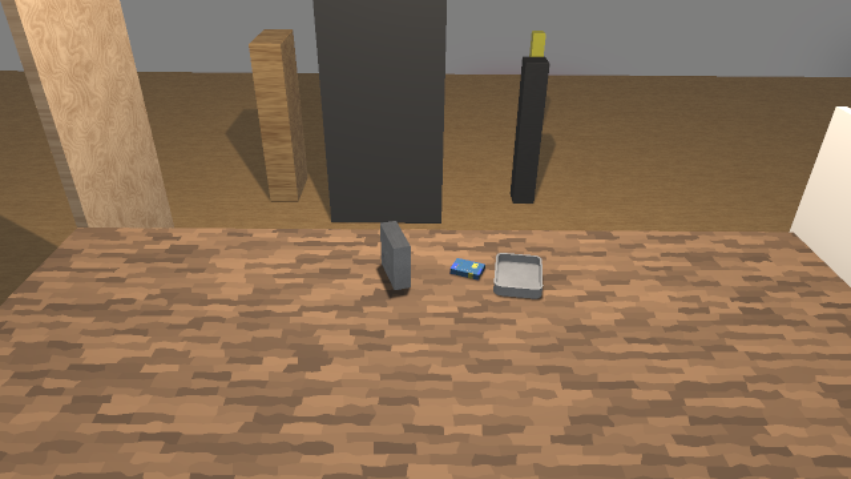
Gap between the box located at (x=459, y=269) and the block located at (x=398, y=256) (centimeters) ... 8
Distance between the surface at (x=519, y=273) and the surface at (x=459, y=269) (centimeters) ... 11
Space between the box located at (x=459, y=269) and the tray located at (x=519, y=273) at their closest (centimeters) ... 2
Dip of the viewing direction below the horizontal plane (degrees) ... 31
